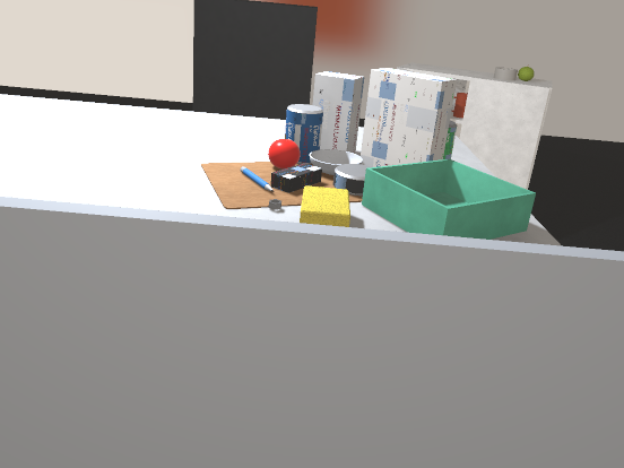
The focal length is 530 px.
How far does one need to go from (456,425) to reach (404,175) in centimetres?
48.1

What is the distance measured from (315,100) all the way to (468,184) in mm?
378

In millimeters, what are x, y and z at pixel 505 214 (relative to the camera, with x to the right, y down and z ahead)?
(295, -32, 805)

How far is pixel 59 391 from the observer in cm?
52.1

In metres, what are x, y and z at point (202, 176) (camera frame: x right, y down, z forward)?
(-0.197, -0.105, 0.962)

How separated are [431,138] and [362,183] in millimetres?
158

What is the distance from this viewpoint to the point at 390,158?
3.339ft

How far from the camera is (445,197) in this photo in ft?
3.144

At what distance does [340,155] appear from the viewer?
108.2cm

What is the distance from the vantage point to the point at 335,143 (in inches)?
44.40

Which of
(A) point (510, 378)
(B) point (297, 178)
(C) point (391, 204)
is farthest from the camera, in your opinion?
(B) point (297, 178)

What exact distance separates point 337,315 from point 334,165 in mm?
549

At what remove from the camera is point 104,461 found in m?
0.557

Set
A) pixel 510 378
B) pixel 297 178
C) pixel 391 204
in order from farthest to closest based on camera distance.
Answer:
pixel 297 178 > pixel 391 204 > pixel 510 378

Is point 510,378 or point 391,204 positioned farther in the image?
point 391,204

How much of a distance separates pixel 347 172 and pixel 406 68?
177.8 centimetres

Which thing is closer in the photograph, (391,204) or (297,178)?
(391,204)

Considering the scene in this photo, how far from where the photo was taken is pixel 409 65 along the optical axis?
8.791 feet

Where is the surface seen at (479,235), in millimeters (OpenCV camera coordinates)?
(250, 1, 791)

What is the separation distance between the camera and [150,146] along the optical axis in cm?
110.7

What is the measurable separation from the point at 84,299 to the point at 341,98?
2.442 feet

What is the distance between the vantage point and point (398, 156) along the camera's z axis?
1006 mm
